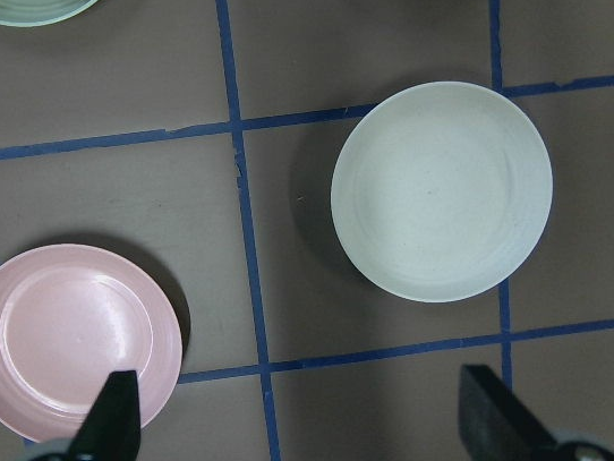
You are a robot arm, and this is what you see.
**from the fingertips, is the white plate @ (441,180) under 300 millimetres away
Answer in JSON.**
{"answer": false}

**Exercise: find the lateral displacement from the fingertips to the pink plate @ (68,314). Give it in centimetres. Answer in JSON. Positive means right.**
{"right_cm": -19.3}

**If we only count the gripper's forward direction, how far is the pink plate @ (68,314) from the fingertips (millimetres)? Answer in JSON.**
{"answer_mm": 333}

